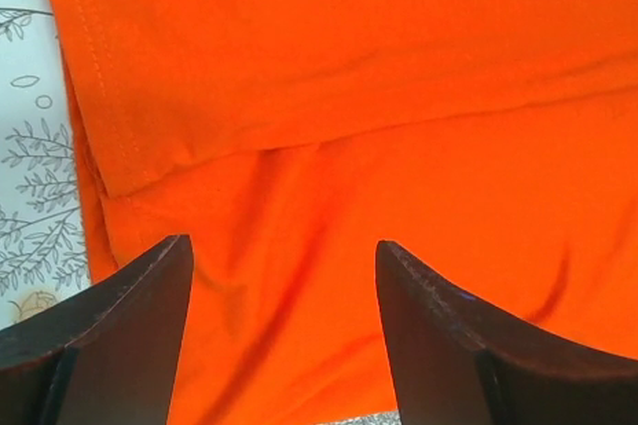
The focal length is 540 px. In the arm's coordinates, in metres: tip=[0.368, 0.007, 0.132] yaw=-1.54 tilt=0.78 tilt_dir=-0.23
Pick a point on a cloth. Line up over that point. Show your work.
Cloth: at (464, 57)
Spot straight below the gripper: (226, 194)
Error right in the picture ≈ 0.119 m
Error up in the picture ≈ 0.066 m
Picture right, in the arm's axes = (cos(yaw), sin(yaw)) = (cos(-1.54), sin(-1.54)) = (0.031, -1.000)
Picture up, in the arm's axes = (-sin(yaw), cos(yaw)) = (1.000, 0.031)
Move = error right × picture right + error up × picture up = 0.119 × (0.031, -1.000) + 0.066 × (1.000, 0.031) = (0.070, -0.117) m
Goal = tip + move = (0.368, 0.007) + (0.070, -0.117) = (0.438, -0.110) m
Length of the move = √(0.070² + (-0.117)²) = 0.136 m
Lined up before the move (within 0.02 m)? 0.136 ≥ 0.02, so no
